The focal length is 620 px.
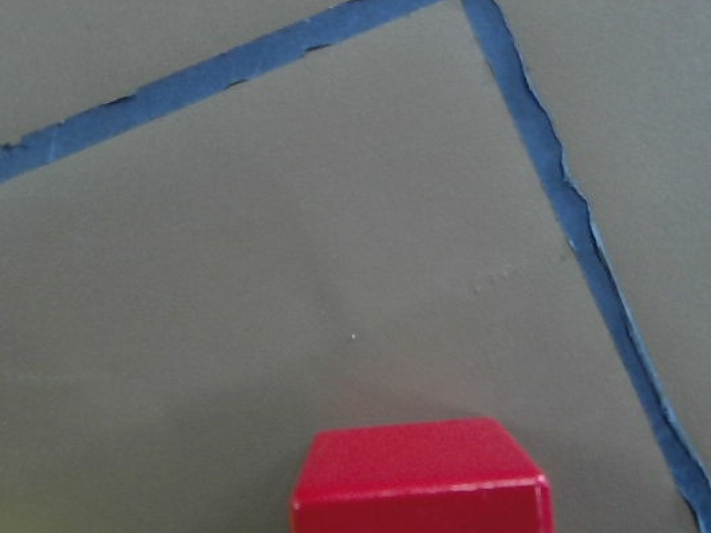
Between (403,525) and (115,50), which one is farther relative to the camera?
(115,50)

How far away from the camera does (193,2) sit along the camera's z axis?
17.2 centimetres

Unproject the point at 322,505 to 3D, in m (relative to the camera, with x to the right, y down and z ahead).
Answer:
(-0.006, 0.045, 0.119)

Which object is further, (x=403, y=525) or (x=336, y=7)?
(x=336, y=7)

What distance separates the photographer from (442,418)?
166mm

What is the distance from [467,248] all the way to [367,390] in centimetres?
4.7

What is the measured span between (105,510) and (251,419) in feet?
0.148

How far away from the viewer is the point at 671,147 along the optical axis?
16.7 centimetres

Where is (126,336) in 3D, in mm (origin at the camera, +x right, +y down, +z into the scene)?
(-61, 19, 169)

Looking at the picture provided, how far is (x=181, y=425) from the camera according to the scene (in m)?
0.168

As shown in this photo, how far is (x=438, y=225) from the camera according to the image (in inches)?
6.61

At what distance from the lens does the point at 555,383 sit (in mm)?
166

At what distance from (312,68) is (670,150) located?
0.329ft

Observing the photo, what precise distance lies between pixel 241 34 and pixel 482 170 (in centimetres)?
7.6

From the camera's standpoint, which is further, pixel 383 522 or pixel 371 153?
pixel 371 153

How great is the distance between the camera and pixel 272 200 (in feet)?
0.555

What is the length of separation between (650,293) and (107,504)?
15.5cm

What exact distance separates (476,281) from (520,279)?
0.012m

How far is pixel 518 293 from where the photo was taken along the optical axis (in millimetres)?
167

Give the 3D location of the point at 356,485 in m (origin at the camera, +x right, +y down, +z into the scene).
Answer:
(0.000, 0.042, 0.121)

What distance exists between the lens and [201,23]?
0.562ft
